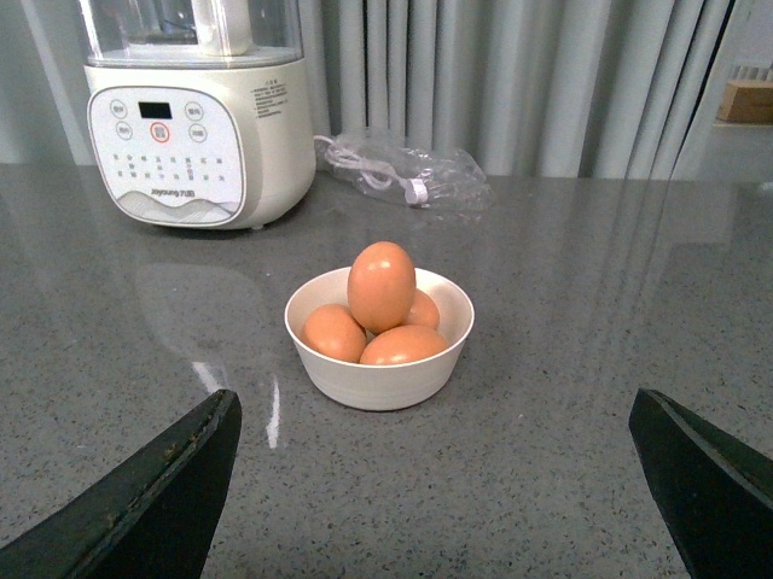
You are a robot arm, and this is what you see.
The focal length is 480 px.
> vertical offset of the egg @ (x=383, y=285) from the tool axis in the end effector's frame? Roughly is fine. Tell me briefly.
It's 7 cm down.
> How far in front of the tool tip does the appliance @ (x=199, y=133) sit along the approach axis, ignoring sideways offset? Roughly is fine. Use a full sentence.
To be level with the appliance @ (x=199, y=133), the gripper must still advance 38 cm.
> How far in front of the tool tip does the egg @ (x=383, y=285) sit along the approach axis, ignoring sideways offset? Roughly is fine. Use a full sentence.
To be level with the egg @ (x=383, y=285), the gripper must still advance 17 cm.
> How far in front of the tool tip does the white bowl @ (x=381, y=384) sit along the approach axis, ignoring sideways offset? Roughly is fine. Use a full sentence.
To be level with the white bowl @ (x=381, y=384), the gripper must still advance 13 cm.
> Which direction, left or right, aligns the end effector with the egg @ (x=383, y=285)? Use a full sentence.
To bring the tool in line with the egg @ (x=383, y=285), nudge it left.
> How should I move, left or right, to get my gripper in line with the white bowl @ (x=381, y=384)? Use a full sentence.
Relative to the gripper, the white bowl @ (x=381, y=384) is on the left.
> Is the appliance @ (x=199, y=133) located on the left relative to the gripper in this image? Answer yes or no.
yes
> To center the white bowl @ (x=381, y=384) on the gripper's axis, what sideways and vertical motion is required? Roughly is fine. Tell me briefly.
Move 1 cm left and 11 cm down.
